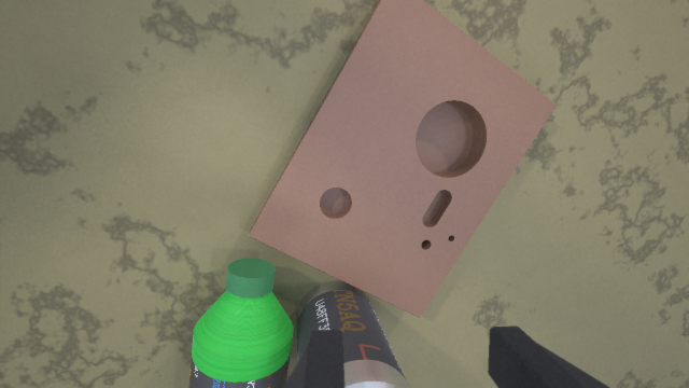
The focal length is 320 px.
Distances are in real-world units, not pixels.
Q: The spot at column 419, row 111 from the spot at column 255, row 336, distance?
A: approximately 7.0 in
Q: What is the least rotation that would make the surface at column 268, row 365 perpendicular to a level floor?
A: approximately 56 degrees
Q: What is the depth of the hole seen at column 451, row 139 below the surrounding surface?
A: approximately 0.7 in
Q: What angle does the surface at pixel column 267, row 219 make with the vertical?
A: approximately 89 degrees
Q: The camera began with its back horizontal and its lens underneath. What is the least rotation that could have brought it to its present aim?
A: approximately 15 degrees
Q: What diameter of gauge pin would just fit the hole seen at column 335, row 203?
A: approximately 0.9 in
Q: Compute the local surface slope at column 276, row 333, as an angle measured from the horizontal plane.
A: approximately 58 degrees
